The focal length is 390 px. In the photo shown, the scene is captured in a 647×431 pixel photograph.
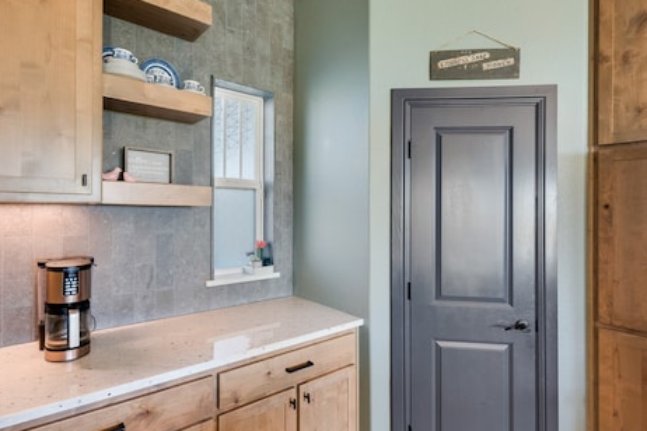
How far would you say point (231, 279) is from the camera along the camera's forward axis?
2.37 metres

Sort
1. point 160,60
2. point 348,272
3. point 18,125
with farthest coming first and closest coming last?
point 348,272
point 160,60
point 18,125

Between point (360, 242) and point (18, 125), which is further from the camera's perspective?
point (360, 242)

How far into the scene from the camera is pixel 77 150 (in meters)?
1.45

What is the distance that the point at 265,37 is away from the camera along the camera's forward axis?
98.5 inches

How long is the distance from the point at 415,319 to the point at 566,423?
2.92 ft

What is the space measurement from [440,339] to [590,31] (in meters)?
1.76

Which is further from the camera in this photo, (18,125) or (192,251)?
(192,251)

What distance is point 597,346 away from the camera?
2.06 meters

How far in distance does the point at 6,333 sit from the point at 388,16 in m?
2.37

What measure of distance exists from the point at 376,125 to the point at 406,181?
0.34 metres

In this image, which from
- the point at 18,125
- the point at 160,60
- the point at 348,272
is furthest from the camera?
the point at 348,272

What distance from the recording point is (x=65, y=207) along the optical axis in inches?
68.2

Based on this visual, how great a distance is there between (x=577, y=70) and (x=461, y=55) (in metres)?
0.58

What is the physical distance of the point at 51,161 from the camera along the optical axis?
1.38 meters

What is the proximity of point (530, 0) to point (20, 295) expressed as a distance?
9.20 feet

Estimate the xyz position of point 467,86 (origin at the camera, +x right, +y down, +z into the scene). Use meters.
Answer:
(0.74, -0.68, 2.04)

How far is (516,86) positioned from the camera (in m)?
2.02

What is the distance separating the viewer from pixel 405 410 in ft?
6.98

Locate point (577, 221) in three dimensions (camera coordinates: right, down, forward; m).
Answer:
(1.30, 0.03, 2.06)

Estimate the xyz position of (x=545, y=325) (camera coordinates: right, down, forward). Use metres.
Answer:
(1.11, 0.55, 2.04)

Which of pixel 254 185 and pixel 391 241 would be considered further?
pixel 254 185

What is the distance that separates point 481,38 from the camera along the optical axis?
2042mm
